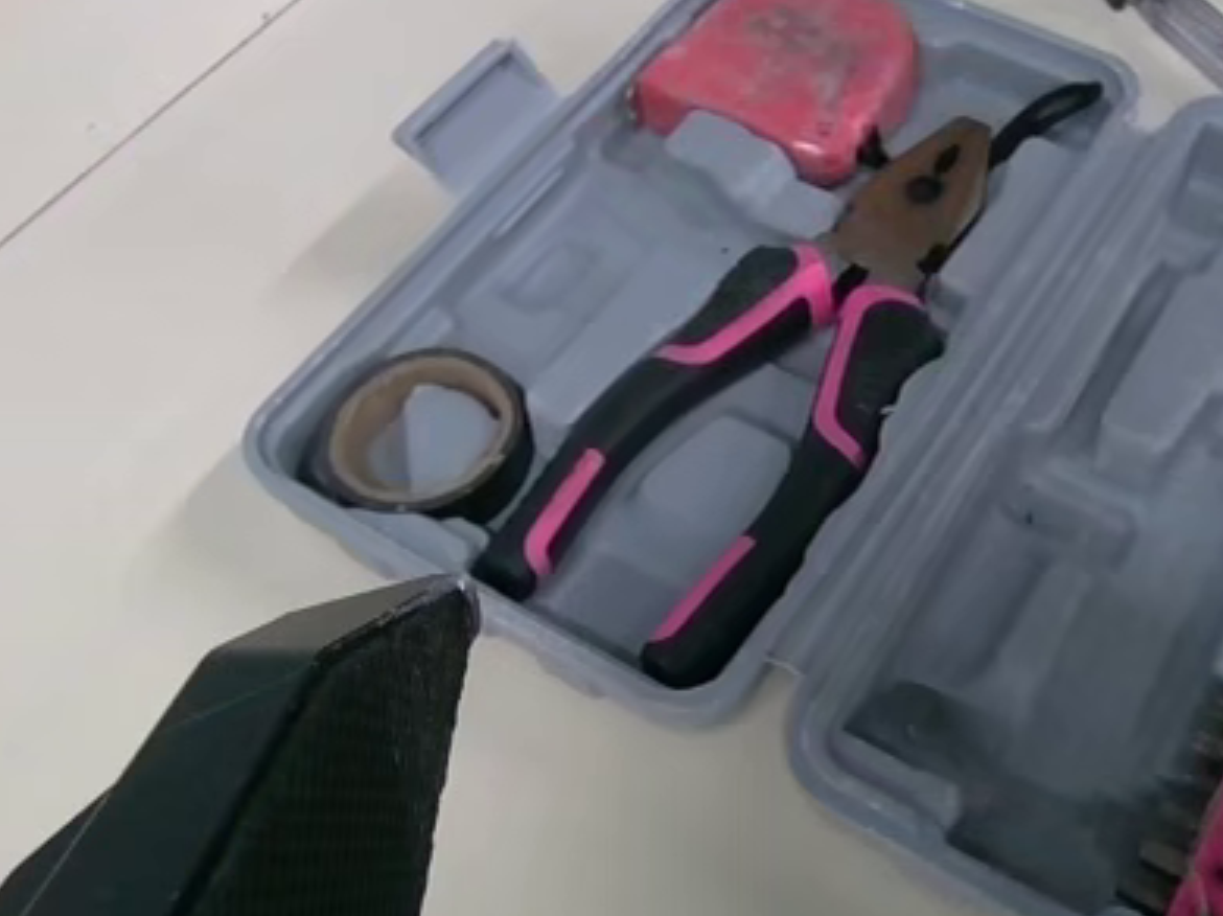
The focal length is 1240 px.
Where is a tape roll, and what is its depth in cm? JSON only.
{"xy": [371, 406], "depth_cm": 26.4}
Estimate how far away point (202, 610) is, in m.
0.25
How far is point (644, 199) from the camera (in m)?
0.29
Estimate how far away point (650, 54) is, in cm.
31.3
